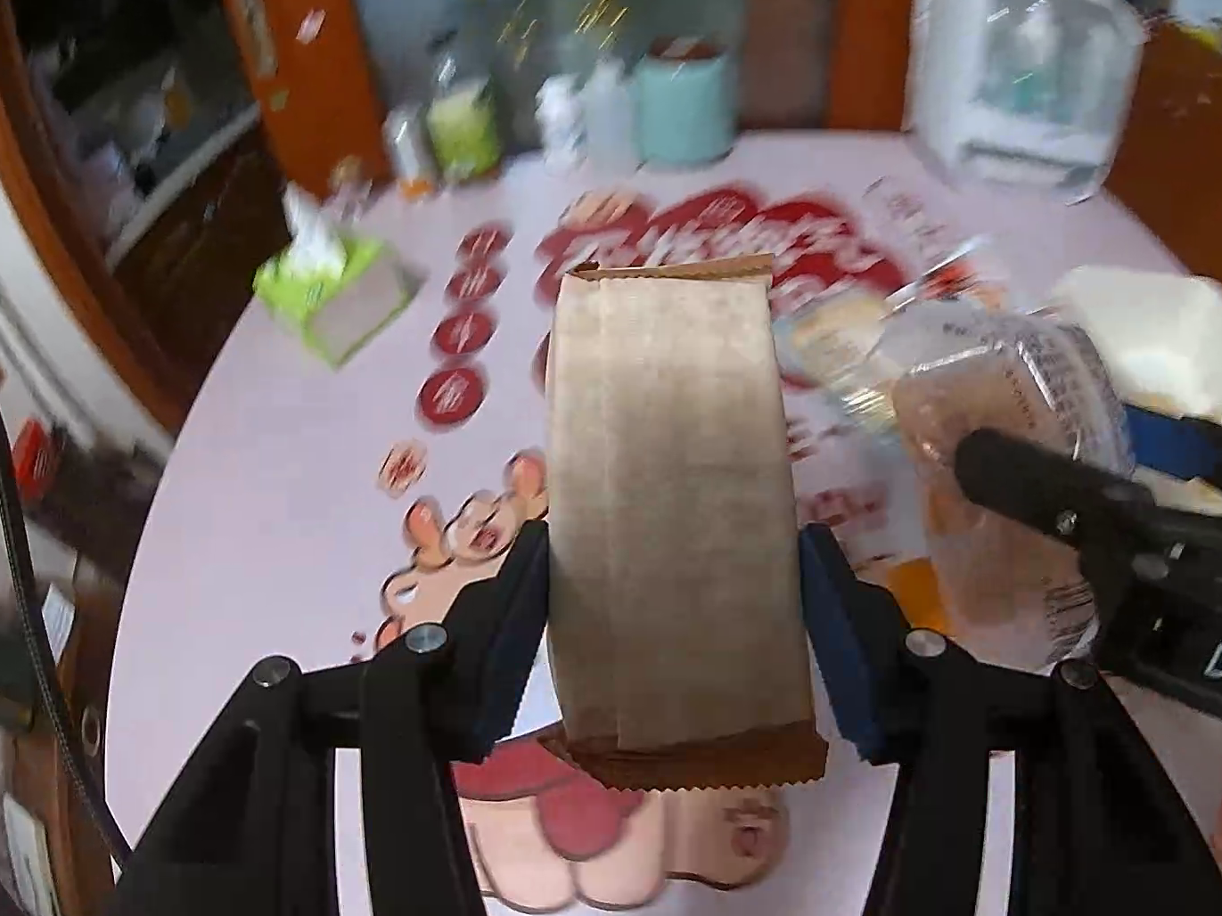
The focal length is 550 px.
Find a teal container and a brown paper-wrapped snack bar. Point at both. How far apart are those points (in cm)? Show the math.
Teal container: pixel (684, 77), depth ≈ 50.9 cm
Brown paper-wrapped snack bar: pixel (674, 600), depth ≈ 10.6 cm
Gap across the image ≈ 38.0 cm
Depth gap = 50.9 − 10.6 = 40.3 cm
Distance = √(gap across the image² + depth gap²) = √(38.0² + 40.3²) = 55.4 cm
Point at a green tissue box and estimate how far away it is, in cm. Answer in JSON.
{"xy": [332, 314], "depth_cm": 38.4}
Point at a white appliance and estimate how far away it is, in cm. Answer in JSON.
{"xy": [1026, 53], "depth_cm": 43.6}
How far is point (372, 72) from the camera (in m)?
0.531
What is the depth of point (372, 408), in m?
0.376
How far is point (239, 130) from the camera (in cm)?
114.0
